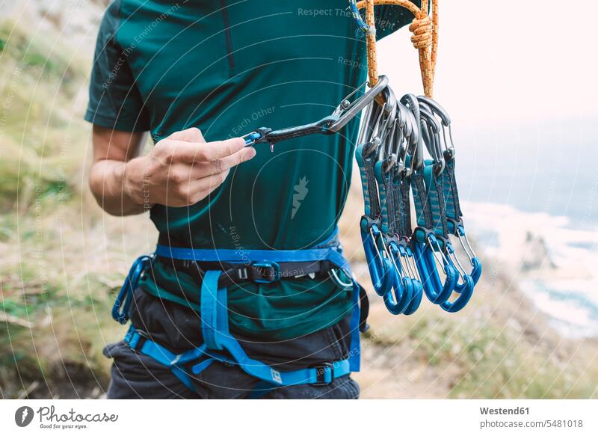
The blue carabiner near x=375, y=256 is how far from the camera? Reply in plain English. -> The blue carabiner near x=375, y=256 has a depth from the camera of 1.08 meters.
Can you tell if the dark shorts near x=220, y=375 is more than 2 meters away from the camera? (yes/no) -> No
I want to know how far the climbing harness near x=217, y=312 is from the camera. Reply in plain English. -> The climbing harness near x=217, y=312 lies at roughly 1.20 meters from the camera.
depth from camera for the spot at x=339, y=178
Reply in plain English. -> The range from the camera to the spot at x=339, y=178 is 1.26 meters.
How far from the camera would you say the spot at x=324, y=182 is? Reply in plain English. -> The spot at x=324, y=182 has a depth from the camera of 1.23 meters.
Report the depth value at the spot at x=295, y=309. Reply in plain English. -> The spot at x=295, y=309 appears at a camera distance of 1.22 meters.
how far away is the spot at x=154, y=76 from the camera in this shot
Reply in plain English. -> The estimated depth of the spot at x=154, y=76 from the camera is 1.23 meters.
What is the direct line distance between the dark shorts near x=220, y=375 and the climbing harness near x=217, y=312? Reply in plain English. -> A string stretched from the dark shorts near x=220, y=375 to the climbing harness near x=217, y=312 would measure 0.10 meters.
